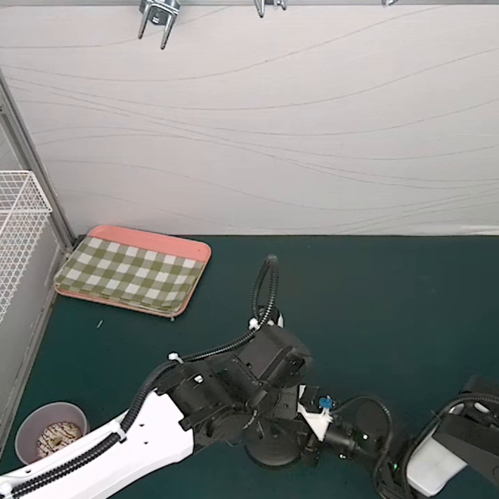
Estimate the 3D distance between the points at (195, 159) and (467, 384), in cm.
75.5
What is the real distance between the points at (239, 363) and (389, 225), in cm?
77.1
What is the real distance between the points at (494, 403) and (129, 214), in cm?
94.0
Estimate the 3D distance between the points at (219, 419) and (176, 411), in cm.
4.3
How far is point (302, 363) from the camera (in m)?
0.590
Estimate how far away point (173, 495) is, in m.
0.838
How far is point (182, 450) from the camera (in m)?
0.498
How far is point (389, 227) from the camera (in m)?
1.251
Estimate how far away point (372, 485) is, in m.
0.748
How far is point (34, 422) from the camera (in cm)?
87.5
